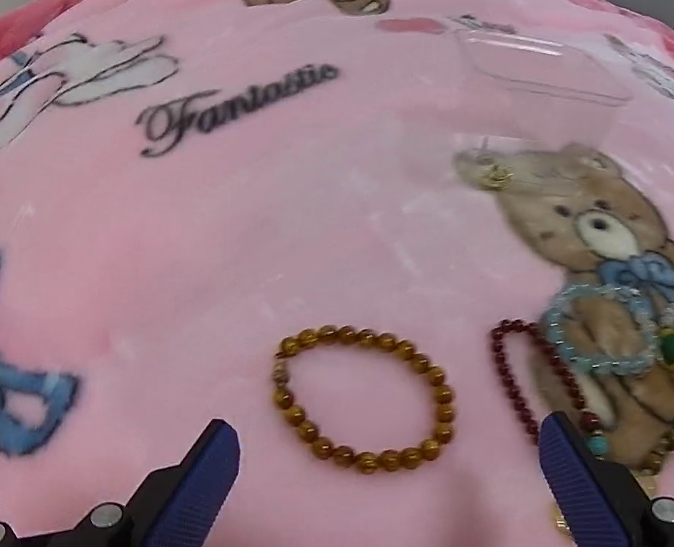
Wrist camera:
<question>Is the surface at x=296, y=255 nearer the camera than the surface at x=73, y=503 is?</question>
<answer>No</answer>
<question>From the surface at x=296, y=255, how far is the surface at x=638, y=146? Tell me briefly.</question>
<answer>approx 295 millimetres</answer>
<question>What's the 3D distance the surface at x=140, y=544 to the surface at x=119, y=20? Tell me briefly.</question>
<answer>Close to 558 millimetres.</answer>
<question>In this image, which is closer: the surface at x=119, y=20 or the surface at x=325, y=466? Answer in a sentence.</question>
<answer>The surface at x=325, y=466 is closest.</answer>
<question>How far back from the lens is the surface at x=140, y=544? Tell me briefly.</question>
<answer>Looks like 65 millimetres.</answer>
<question>What's the length of the vector from the surface at x=96, y=104 to the surface at x=73, y=503? Tell me briefly.</question>
<answer>Around 269 millimetres.</answer>
<question>distance from camera to the surface at x=638, y=146? Tell me briefly.</question>
<answer>About 297 millimetres from the camera.</answer>
